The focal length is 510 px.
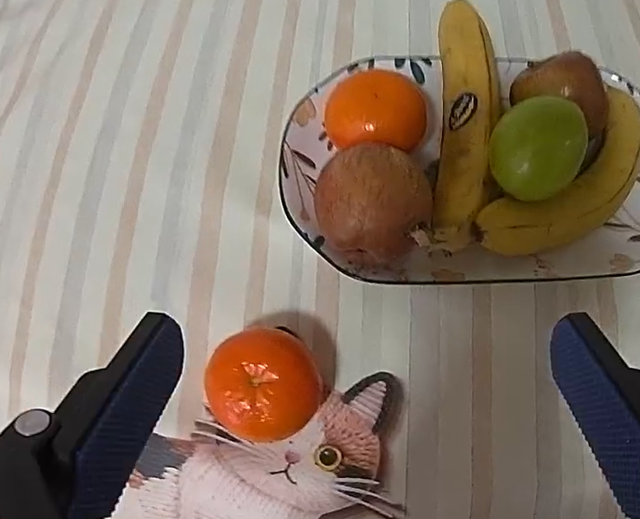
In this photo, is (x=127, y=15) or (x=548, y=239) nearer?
(x=548, y=239)

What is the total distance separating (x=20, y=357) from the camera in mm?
327

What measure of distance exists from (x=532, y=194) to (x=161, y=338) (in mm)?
220

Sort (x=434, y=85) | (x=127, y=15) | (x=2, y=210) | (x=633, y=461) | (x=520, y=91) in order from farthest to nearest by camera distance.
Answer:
(x=127, y=15) > (x=2, y=210) > (x=434, y=85) > (x=520, y=91) > (x=633, y=461)

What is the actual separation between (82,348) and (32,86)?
0.818 feet

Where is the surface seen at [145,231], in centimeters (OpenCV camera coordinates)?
(-12.3, -1.7, 34.3)

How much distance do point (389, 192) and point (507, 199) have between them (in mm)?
74

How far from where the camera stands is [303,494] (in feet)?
0.926

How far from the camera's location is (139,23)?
40.0 cm

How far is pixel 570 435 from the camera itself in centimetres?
27.4

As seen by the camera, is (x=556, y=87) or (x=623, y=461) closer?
(x=623, y=461)

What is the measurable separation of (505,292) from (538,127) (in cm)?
10.7

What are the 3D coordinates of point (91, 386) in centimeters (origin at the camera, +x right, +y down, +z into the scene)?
(-4.3, 2.5, 8.8)

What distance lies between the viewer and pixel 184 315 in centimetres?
32.4

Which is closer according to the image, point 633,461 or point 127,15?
point 633,461

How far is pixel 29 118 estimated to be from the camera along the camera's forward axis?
15.14 inches

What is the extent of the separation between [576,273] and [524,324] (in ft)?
0.147

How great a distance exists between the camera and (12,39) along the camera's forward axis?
41.7cm

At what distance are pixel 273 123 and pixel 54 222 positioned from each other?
0.615 ft

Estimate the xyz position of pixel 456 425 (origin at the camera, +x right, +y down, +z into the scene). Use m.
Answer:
(0.079, 0.102, 0.285)

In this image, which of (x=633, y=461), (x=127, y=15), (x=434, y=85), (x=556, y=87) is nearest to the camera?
(x=633, y=461)

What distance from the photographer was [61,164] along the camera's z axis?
36.7cm

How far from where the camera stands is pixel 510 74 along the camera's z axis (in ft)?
1.047
